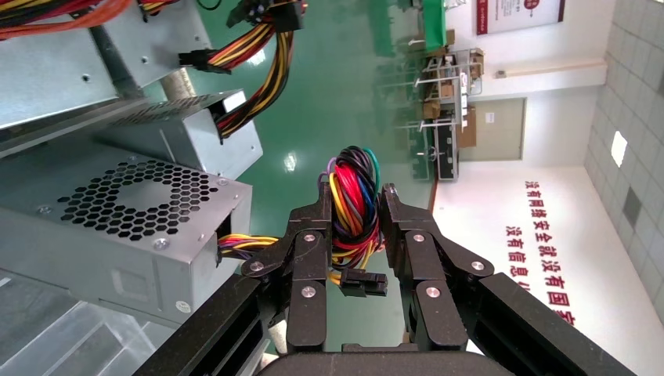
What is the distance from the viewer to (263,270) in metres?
0.104

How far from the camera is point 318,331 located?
0.081 m

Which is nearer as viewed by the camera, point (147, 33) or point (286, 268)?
point (286, 268)

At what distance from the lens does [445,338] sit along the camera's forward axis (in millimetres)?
78

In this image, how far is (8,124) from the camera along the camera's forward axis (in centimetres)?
15.1

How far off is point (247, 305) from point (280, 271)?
0.70 inches

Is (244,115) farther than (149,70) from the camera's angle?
Yes

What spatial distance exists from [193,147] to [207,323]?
7.33 inches

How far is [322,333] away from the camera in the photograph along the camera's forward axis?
81 millimetres

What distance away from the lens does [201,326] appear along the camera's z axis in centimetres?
8.2

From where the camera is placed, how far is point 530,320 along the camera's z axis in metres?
0.083

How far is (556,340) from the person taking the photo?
78mm

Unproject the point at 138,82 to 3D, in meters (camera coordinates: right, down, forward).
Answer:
(-0.122, -0.068, 0.211)

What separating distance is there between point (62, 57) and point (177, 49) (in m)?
0.079

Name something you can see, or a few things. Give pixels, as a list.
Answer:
- power supply [124, 226]

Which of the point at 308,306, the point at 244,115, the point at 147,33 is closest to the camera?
the point at 308,306

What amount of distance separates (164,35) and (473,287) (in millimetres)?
241

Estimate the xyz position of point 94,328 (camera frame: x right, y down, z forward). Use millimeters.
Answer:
(-224, 128, 316)
